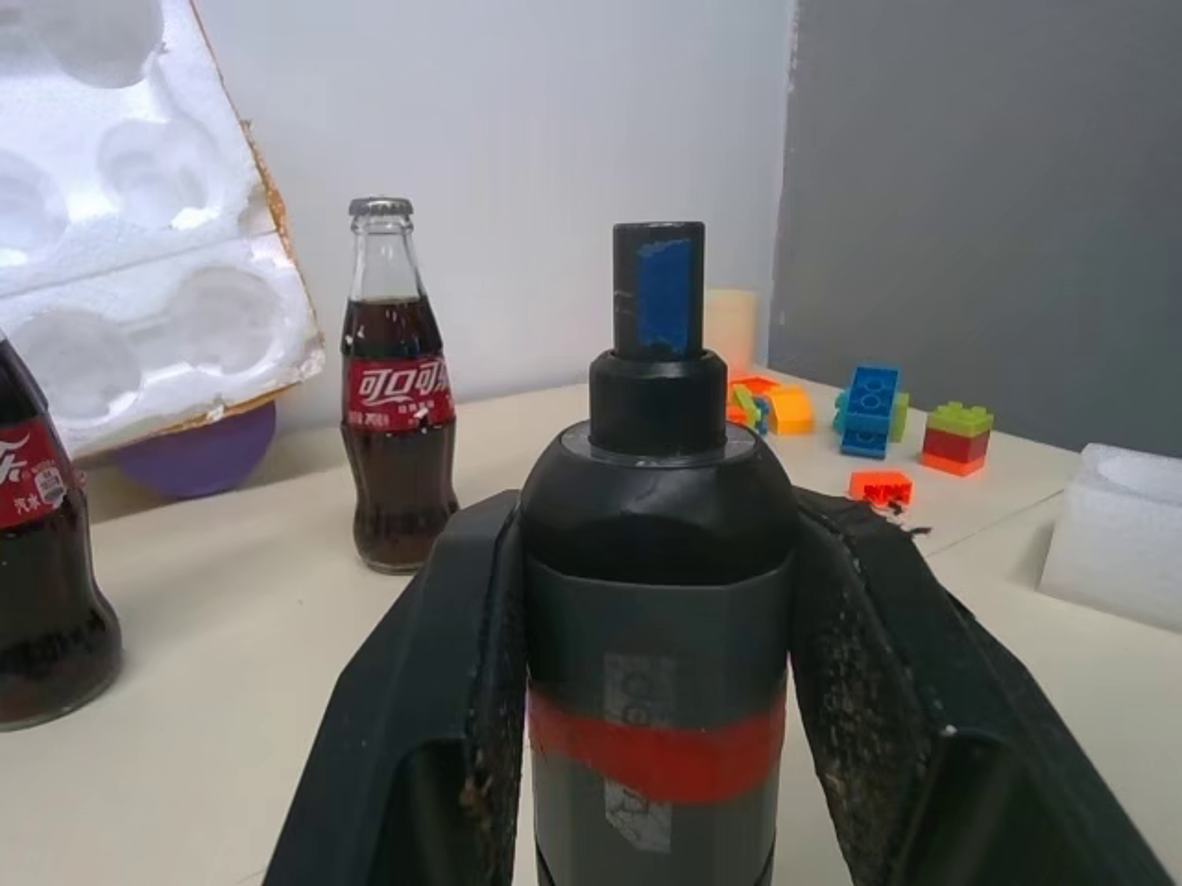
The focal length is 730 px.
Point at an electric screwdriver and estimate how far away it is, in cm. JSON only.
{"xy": [656, 610], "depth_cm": 7.8}
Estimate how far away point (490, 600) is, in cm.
7.2
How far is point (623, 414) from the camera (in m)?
0.08
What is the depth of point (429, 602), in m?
0.07
